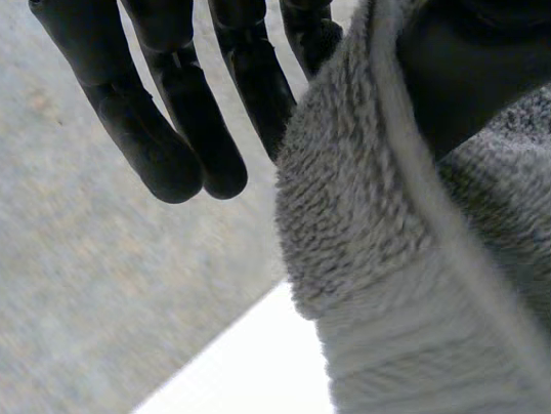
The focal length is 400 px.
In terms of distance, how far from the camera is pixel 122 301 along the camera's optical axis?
569 millimetres

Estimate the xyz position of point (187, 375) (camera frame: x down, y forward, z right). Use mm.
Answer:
(239, 575, -124)

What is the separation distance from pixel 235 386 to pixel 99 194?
12.12 inches

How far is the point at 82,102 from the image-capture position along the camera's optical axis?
21.15 inches

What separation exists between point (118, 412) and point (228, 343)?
182 mm

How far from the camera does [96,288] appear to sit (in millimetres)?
557

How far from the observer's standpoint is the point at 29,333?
0.534 metres

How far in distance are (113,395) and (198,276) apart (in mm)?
201

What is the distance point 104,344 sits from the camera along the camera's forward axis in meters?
0.565

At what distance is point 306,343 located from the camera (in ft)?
1.547

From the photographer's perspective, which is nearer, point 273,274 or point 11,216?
point 11,216

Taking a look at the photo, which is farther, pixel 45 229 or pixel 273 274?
pixel 273 274

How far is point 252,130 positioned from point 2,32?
339 mm

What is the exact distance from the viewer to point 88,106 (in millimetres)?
540

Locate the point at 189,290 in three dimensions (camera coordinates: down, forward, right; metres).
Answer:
(0.123, 0.600, -0.126)

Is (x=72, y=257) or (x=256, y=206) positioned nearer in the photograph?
(x=72, y=257)

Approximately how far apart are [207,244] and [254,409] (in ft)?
0.817

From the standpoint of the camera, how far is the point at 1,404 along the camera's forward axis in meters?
0.529

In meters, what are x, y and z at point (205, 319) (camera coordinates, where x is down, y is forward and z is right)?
(0.169, 0.611, -0.105)

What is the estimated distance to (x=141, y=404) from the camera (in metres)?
0.584

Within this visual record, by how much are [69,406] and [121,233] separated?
0.245 metres
